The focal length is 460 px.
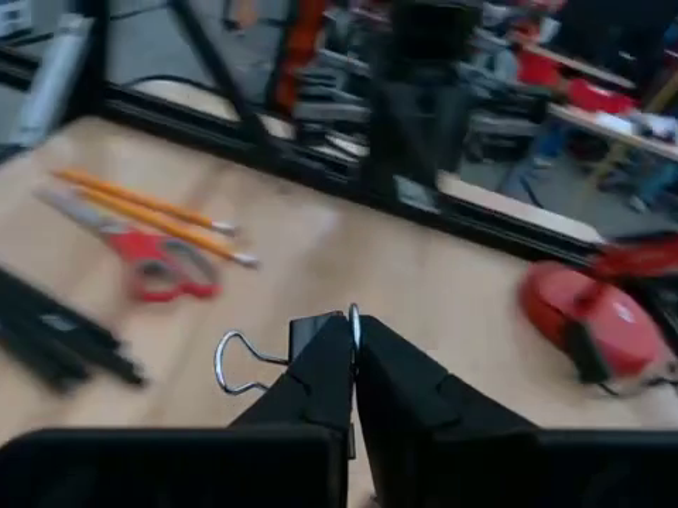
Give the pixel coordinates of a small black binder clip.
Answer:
(302,333)

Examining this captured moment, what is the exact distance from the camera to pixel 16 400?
0.808 feet

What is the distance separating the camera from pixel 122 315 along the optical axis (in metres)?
0.318

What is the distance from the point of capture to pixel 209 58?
1.670ft

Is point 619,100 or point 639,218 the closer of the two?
point 619,100

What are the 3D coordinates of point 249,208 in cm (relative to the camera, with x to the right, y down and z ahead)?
(-9.7, -4.9, 48.4)

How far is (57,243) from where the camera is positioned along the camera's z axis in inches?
13.76

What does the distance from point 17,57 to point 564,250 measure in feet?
2.417

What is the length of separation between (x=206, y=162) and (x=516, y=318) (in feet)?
1.259

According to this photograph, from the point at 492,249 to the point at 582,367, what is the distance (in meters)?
0.197

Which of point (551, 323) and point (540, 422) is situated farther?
point (551, 323)

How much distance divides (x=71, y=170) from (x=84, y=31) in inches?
6.30

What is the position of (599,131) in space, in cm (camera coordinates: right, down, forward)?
(111.1, -52.3, 203.6)

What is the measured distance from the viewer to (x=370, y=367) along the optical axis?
0.267 ft

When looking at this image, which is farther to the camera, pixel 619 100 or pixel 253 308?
pixel 619 100

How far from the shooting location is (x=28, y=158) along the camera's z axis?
423mm

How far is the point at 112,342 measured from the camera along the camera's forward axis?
29.0cm

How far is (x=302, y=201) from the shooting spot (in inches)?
20.97
